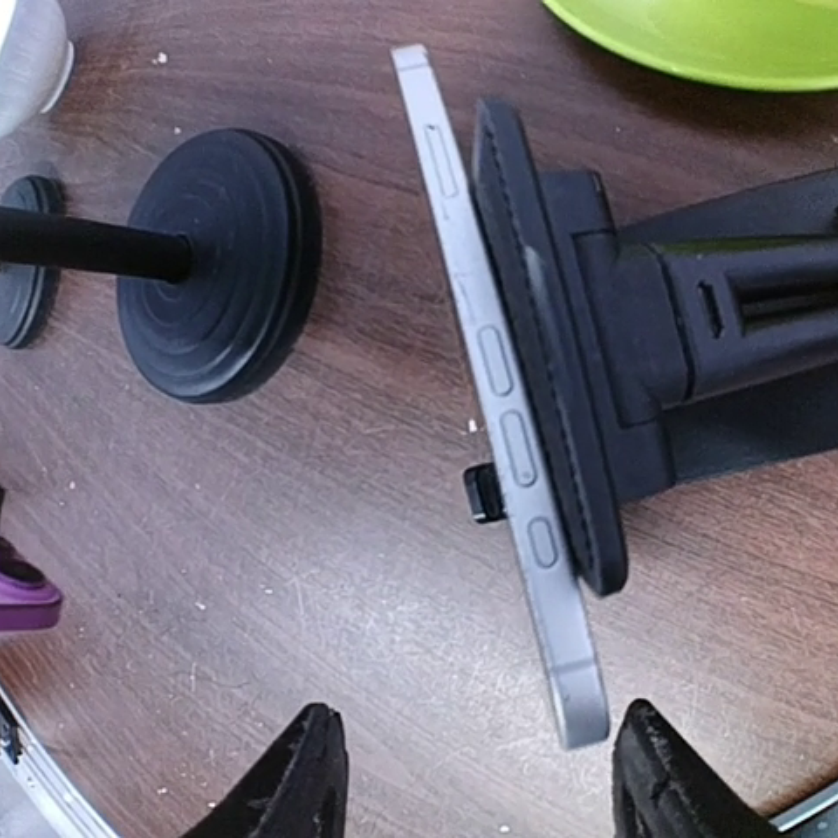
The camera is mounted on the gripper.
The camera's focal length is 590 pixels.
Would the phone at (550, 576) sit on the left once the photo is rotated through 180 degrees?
yes
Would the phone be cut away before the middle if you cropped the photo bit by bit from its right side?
yes
